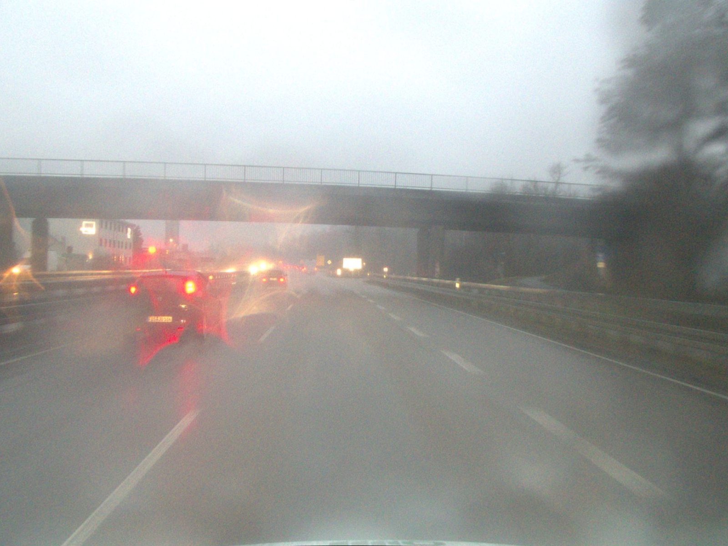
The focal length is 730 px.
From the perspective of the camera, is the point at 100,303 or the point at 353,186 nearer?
the point at 100,303

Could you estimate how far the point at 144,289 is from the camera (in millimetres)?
13374

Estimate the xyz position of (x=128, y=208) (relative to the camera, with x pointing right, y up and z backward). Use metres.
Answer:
(-15.25, 3.98, -47.20)

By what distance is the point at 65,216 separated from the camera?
52.9 metres

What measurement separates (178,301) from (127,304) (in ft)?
3.01

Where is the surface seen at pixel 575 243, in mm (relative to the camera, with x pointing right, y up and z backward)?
(14142, 1890, -49387)

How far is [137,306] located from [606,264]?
40.9m

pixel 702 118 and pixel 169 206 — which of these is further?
pixel 169 206

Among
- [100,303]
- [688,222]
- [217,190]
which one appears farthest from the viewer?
[217,190]

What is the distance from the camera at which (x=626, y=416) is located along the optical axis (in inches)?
318

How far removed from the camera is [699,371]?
12.4 m

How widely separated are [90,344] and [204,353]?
2.03m

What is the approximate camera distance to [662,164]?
942 inches

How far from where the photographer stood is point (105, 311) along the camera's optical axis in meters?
13.2

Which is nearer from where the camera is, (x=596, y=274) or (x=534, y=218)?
(x=596, y=274)

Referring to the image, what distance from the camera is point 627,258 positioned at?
4858cm

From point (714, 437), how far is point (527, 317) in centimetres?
1739

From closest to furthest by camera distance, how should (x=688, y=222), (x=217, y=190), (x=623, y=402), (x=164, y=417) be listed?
(x=164, y=417)
(x=623, y=402)
(x=688, y=222)
(x=217, y=190)

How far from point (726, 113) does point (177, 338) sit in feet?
61.1

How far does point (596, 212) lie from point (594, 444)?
44724 millimetres

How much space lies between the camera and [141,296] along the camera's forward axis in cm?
1340

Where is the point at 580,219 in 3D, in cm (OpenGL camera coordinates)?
(1446, 336, -4930)

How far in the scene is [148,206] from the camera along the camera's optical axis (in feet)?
155
